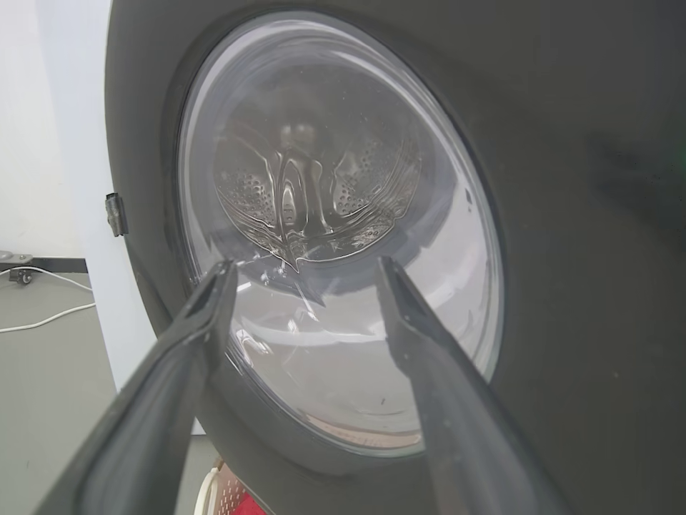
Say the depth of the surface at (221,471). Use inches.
17.5 in
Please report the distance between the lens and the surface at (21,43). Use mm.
714 mm
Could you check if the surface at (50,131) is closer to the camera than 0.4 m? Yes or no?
No
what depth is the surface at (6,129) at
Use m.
0.794 m
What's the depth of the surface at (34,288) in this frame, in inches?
36.9 in
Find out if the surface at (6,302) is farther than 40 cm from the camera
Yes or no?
Yes
